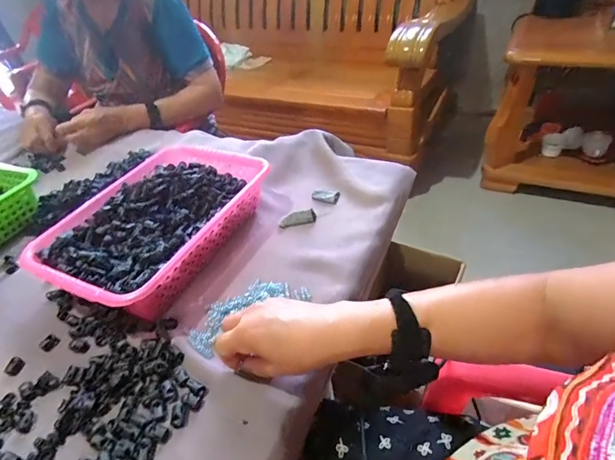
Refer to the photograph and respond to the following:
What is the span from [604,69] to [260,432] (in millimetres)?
1425

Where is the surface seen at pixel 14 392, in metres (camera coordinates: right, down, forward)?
(-0.320, 0.178, 0.424)

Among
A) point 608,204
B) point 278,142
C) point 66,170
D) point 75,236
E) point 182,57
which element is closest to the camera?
point 75,236

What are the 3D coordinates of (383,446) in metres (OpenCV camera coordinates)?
(0.084, 0.239, 0.428)

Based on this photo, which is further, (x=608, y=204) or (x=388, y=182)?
(x=608, y=204)

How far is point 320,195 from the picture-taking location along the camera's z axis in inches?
25.44

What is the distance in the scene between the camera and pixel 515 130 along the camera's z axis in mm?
1524

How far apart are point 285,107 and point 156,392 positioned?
128.1cm

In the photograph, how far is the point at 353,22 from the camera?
7.283ft

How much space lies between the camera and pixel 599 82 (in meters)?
1.241

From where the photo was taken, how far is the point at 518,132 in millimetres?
1534

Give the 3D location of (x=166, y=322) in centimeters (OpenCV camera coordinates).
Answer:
(-17.0, 11.2, 46.9)

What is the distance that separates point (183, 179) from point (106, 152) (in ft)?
1.188

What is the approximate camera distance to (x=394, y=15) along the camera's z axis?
7.092 feet

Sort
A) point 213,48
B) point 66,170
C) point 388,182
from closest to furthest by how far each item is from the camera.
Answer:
point 388,182 → point 66,170 → point 213,48

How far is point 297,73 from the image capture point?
1831 millimetres

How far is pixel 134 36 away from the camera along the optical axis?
96.8cm

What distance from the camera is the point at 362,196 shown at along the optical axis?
24.48 inches

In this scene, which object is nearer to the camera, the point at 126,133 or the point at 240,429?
the point at 240,429

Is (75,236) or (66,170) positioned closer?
(75,236)

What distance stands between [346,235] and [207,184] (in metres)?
0.227

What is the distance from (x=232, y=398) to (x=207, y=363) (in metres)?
0.049

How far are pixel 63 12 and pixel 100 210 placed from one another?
0.777 m
